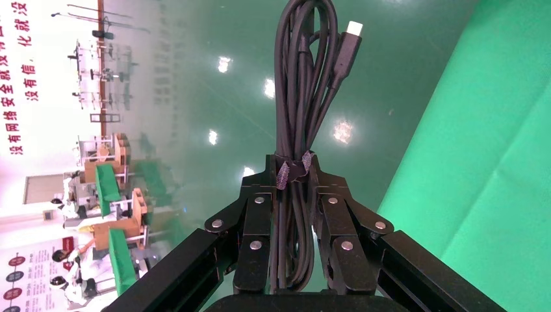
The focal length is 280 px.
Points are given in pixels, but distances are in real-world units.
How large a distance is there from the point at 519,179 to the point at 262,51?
64.4cm

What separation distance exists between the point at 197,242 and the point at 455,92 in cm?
44.8

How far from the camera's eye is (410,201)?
0.482 metres

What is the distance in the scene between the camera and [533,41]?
342 mm

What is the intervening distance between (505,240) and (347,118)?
32.0cm

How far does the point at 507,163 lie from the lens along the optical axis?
0.373m

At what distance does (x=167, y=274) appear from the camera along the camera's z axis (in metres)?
0.085

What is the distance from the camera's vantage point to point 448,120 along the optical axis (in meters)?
0.425

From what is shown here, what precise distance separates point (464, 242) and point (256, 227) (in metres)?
0.441

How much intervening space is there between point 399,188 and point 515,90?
216 mm

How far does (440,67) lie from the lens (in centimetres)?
42.5

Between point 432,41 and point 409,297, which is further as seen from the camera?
point 432,41

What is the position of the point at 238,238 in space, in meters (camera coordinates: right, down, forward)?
(-0.015, 0.032, 0.113)

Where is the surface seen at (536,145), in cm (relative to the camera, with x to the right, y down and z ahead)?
(32.4, -1.8, 34.9)

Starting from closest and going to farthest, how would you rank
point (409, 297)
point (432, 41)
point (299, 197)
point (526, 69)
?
point (409, 297)
point (299, 197)
point (526, 69)
point (432, 41)

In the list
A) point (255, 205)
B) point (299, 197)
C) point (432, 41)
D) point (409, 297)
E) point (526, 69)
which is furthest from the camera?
point (432, 41)

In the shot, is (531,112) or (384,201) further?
(384,201)

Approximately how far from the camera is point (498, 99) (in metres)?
0.373

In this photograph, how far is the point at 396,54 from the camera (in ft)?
1.568

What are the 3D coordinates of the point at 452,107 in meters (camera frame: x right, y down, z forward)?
(0.263, -0.077, 0.419)

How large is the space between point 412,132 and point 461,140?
7.4 centimetres

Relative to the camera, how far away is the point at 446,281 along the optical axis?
0.084m

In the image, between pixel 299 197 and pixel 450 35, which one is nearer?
pixel 299 197
